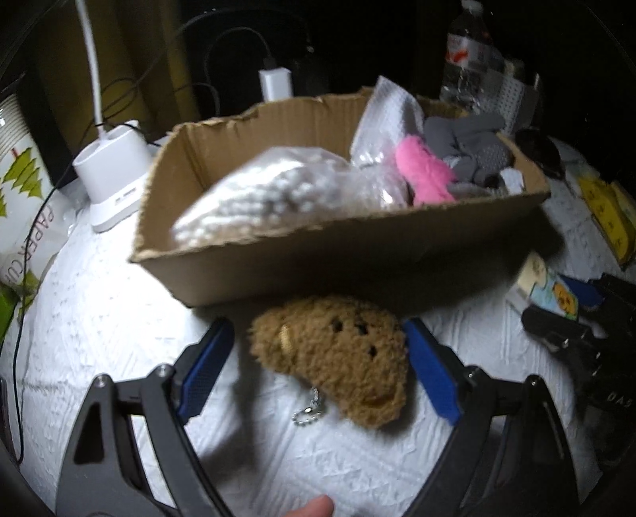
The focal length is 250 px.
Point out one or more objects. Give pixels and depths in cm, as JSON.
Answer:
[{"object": "pink plush", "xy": [425, 171], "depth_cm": 13.1}, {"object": "cardboard box", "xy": [318, 254], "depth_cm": 10.3}, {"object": "brown plush toy", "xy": [338, 354], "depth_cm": 9.3}]

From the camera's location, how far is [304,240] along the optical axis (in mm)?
90

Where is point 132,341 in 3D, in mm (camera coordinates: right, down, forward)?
(-121, 56, 120)

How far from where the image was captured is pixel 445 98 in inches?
11.01

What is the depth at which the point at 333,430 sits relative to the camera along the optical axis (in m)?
0.097

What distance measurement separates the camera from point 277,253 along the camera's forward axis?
9.5cm

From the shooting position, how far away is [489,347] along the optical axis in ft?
0.375

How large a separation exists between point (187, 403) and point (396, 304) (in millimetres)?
119

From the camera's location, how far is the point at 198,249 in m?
0.081

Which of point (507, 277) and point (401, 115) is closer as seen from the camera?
point (507, 277)

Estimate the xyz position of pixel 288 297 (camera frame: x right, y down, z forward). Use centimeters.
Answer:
(-1.6, 2.4, 14.4)

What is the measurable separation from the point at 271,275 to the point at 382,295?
0.222ft

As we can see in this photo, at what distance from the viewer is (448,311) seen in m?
0.131

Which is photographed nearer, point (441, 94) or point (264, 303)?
point (264, 303)

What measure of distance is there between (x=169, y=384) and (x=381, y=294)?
0.391 feet

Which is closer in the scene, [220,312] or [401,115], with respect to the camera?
[220,312]

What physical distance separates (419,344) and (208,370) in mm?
89

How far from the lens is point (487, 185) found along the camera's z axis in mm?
134
